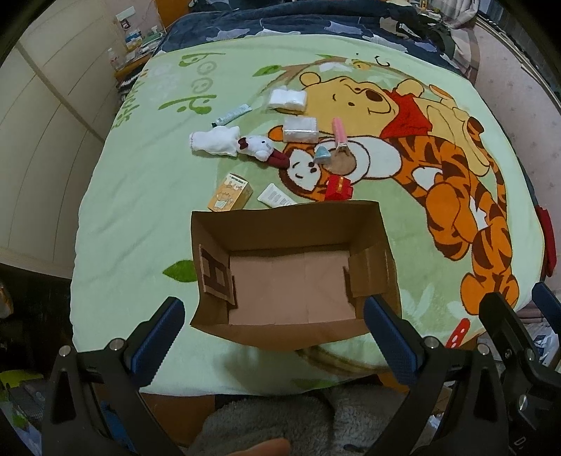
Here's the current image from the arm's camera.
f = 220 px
Q: Could you check if pixel (262, 92) is closer to the camera than 28 centimetres? (yes/no)
A: no
Q: How far is pixel (318, 132) from where the picture was taken?
A: 41.5 centimetres
Q: From this vantage point, how far off is pixel (274, 244)?
A: 35.5 centimetres
Q: What is the distance between the camera and pixel (421, 270)?
A: 35.5 centimetres
Q: Tell me the distance from the viewpoint to pixel (361, 72).
A: 50.1 centimetres
